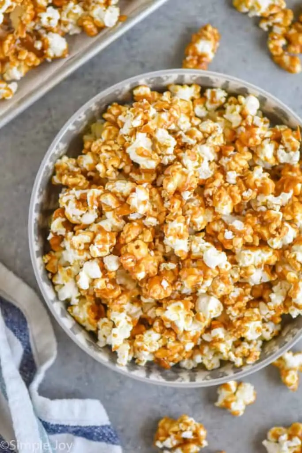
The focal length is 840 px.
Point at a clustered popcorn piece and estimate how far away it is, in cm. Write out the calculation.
Pixel: (202, 48)
Endpoints: (190, 68), (214, 27)
Span in the image = √((214 − 190)² + (68 − 27)²) = 48 px
Physical span ≈ 3.7 cm
Distance from the camera = focal length × physical span / span in the image = 840 × 3.7 / 48 = 64.8 cm
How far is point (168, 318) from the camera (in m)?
0.592
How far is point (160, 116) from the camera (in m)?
0.588
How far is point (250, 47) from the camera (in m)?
0.661
